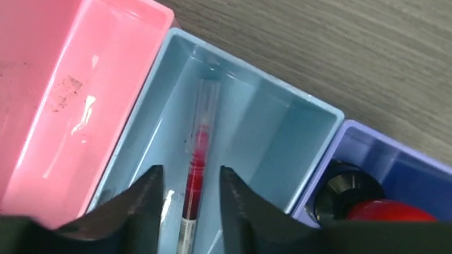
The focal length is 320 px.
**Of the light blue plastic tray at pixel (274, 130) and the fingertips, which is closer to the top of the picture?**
The light blue plastic tray at pixel (274, 130) is closer to the top edge than the fingertips.

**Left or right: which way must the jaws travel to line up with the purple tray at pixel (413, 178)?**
Relative to the gripper, the purple tray at pixel (413, 178) is on the right.

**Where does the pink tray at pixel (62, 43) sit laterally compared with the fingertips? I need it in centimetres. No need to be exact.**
The off-center distance of the pink tray at pixel (62, 43) from the gripper centerline is 8 cm left.

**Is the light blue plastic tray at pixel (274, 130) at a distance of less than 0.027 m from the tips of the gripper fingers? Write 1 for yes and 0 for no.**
0

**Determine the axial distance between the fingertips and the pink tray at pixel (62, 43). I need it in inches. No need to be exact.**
Moving straight along its axis, the tool tip reaches the level of the pink tray at pixel (62, 43) after 3 in.

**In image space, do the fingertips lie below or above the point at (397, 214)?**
The fingertips appear above the point at (397, 214) in the picture.

